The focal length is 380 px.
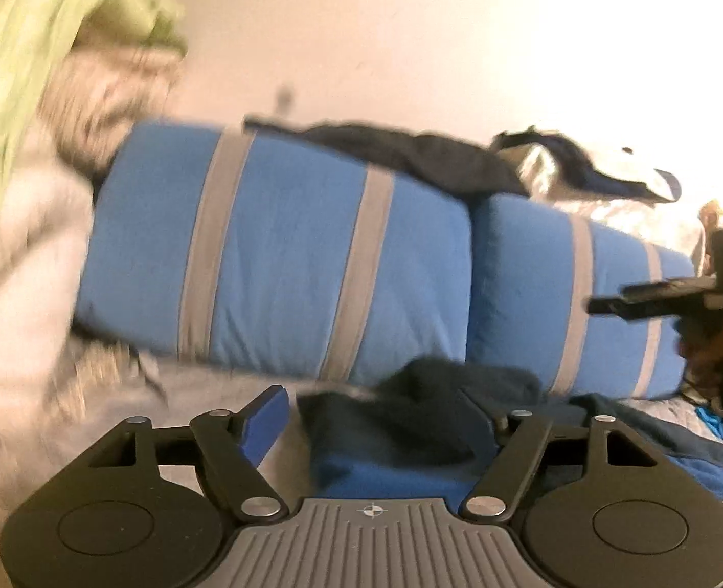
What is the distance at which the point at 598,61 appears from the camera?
0.79 m

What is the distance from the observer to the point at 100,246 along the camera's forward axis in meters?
0.41

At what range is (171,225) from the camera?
444mm

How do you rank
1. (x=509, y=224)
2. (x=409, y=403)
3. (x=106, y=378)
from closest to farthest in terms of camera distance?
(x=106, y=378) < (x=409, y=403) < (x=509, y=224)

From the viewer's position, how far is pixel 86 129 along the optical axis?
38.6 cm

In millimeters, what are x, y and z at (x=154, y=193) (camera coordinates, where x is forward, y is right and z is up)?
(440, -279, 136)

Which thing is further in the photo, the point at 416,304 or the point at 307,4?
the point at 307,4

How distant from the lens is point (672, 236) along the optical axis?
2.437ft

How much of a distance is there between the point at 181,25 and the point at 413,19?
0.59m

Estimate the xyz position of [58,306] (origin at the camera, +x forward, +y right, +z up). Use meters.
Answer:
(0.338, -0.358, -0.011)

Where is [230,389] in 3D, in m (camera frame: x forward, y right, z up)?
(0.483, -0.180, -0.129)

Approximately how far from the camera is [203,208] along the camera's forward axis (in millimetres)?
457

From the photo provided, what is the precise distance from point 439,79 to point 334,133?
0.41 meters

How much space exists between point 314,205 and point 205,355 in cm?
25.7

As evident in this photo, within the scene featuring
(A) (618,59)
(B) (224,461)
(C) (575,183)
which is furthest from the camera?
(A) (618,59)

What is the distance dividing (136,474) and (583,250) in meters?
0.71

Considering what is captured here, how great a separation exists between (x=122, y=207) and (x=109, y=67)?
247 mm

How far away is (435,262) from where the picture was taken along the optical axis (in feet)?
1.83

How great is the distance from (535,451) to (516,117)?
3.223 feet

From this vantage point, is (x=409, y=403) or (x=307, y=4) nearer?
(x=409, y=403)

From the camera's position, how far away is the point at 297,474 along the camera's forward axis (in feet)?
1.22

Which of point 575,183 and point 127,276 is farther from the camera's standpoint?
point 575,183

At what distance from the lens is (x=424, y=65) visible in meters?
0.79
